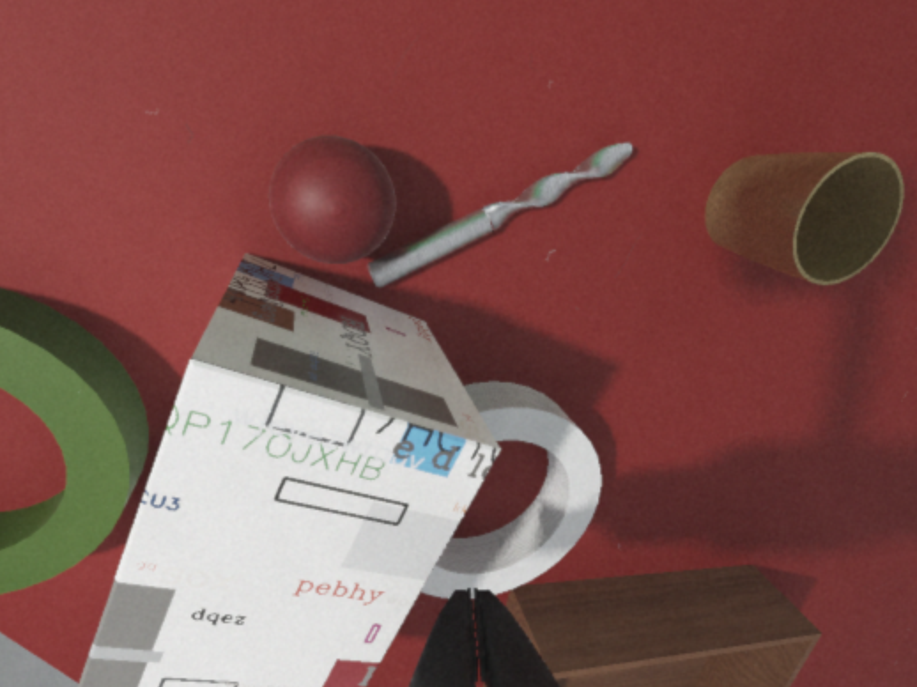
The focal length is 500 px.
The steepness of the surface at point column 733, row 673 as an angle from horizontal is 90 degrees.
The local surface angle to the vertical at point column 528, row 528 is 0 degrees.
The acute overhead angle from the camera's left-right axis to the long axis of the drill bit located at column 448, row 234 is 23 degrees.
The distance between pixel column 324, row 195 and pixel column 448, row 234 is 56 mm.
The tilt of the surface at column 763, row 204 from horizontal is 87 degrees.
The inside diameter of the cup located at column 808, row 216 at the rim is 44 mm.
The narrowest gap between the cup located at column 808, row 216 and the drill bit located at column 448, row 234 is 47 mm.
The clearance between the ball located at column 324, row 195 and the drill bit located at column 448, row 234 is 10 mm.
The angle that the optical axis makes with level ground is 62 degrees.
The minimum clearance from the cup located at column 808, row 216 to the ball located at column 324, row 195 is 138 mm.
